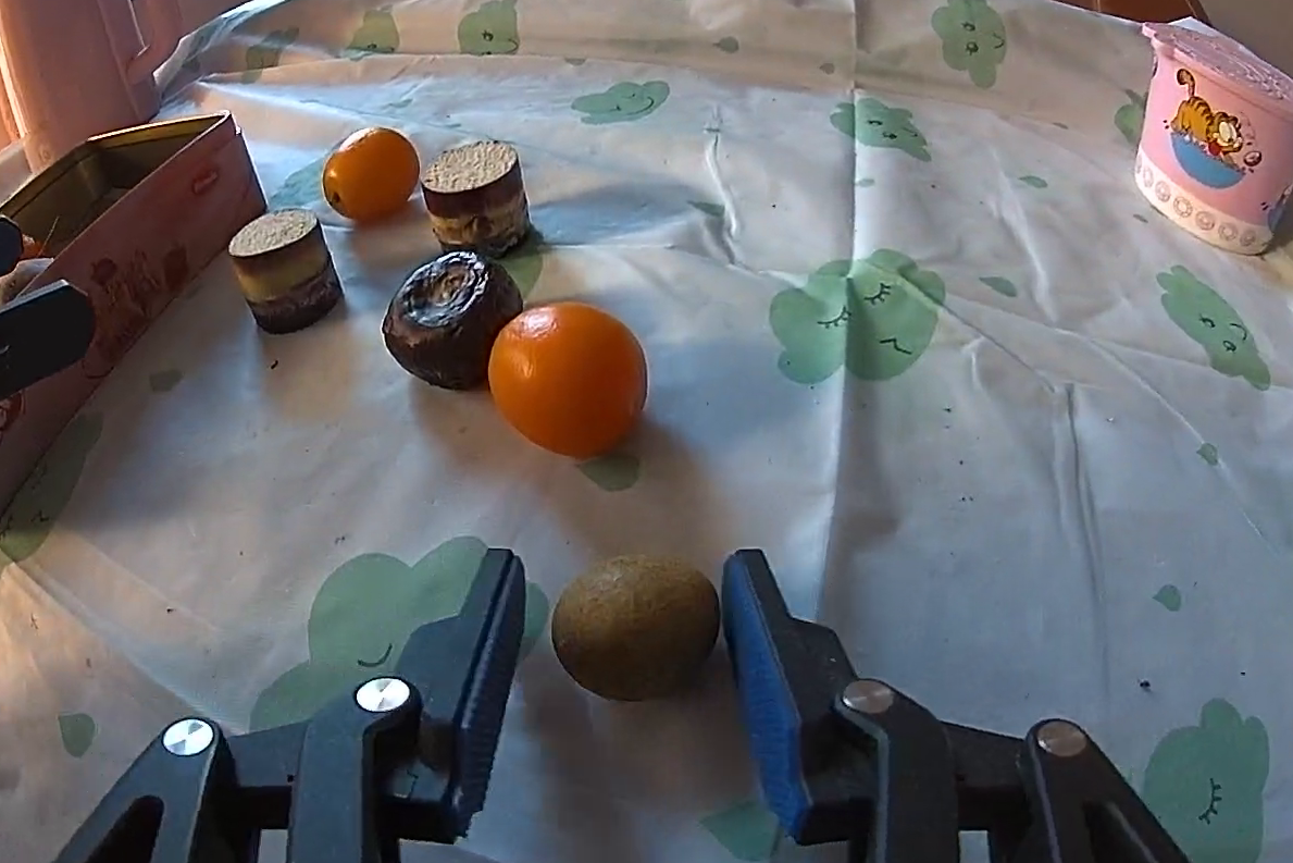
1. If I flick the dark wrinkled fruit @ (x=449, y=309) sideways toward whichever left-or-right border of the image is closest, does it go right or left?
left
2. If I tell someone to run a cable straight from the camera to one object, which needs more cable, the kiwi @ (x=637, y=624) or the dark wrinkled fruit @ (x=449, y=309)?
the dark wrinkled fruit
3. Suppose the image is a map with north at the bottom. Is the dark wrinkled fruit @ (x=449, y=309) north of the kiwi?
no
